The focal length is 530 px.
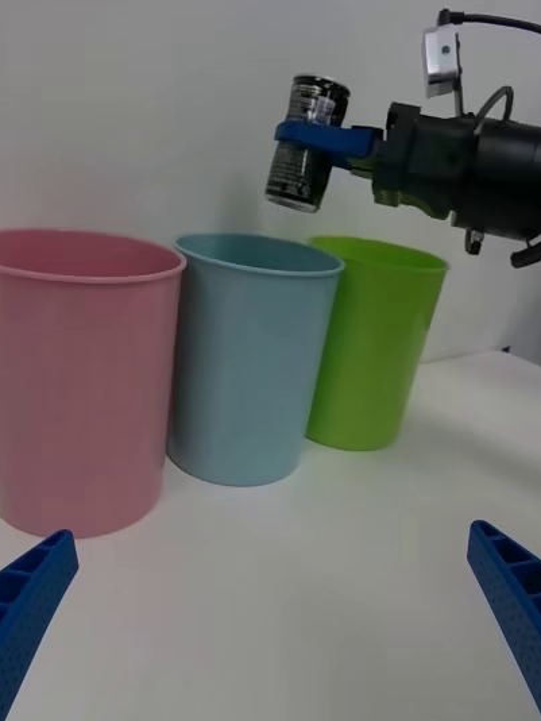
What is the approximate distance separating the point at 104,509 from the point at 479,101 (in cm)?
73.2

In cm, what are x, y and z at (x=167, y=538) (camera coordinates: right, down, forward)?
(-8.2, 14.2, 41.8)

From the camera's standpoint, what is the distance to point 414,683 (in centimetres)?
31.4

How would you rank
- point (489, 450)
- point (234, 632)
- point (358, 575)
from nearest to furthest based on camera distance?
point (234, 632) < point (358, 575) < point (489, 450)

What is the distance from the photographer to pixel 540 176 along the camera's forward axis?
33.6 cm

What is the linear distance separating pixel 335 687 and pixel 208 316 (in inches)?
11.17

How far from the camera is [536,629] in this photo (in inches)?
3.99

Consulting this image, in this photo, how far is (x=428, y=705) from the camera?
0.989ft

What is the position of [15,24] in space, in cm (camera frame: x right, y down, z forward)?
(-19.9, -26.1, 42.9)

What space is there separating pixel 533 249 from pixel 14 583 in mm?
370

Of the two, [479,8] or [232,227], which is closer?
[232,227]

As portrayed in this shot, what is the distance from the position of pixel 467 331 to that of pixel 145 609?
77.4cm

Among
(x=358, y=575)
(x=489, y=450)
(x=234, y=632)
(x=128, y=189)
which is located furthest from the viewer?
(x=489, y=450)

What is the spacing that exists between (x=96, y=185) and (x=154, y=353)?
0.663ft

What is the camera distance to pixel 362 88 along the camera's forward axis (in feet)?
2.063

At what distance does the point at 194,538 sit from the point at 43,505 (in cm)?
11.8

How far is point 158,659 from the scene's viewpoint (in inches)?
12.37

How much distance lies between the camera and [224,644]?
1.079 feet

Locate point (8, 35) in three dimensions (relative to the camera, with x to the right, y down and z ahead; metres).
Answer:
(-0.204, -0.253, 0.428)

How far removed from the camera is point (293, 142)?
0.407m

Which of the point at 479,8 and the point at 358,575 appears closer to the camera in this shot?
the point at 358,575

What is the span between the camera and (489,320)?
97.9cm

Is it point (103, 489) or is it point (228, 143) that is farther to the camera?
point (228, 143)
